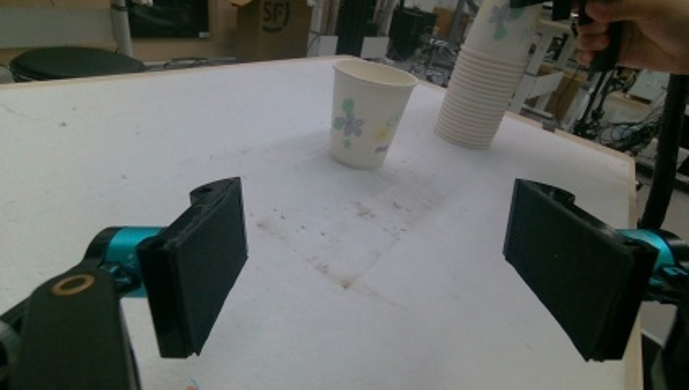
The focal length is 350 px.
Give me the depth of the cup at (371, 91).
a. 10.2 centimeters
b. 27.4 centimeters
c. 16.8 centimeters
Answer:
b
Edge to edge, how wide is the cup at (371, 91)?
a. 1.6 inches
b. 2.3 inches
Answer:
b
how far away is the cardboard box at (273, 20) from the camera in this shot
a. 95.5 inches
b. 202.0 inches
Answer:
a
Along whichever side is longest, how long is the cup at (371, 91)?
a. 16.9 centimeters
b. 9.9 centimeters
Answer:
b
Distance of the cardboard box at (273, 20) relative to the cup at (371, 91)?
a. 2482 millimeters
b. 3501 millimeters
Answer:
a
